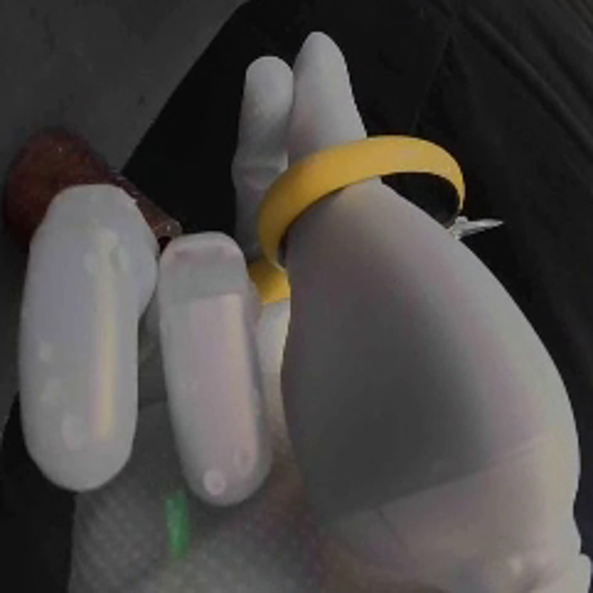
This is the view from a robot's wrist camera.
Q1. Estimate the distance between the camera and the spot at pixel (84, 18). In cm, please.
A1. 16.8cm

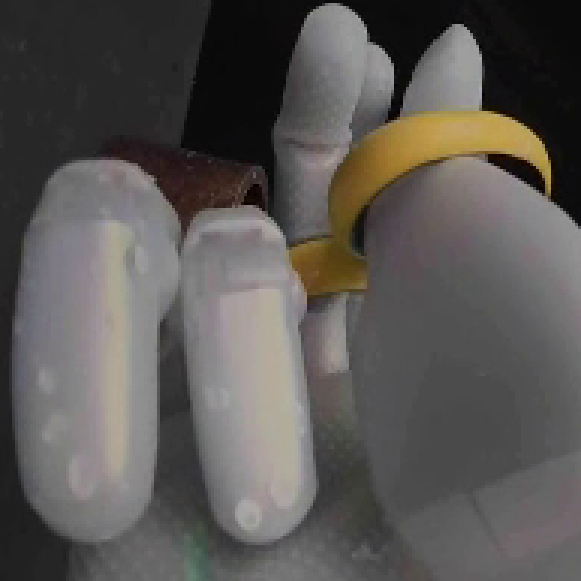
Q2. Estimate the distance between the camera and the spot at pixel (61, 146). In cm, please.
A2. 23.2cm

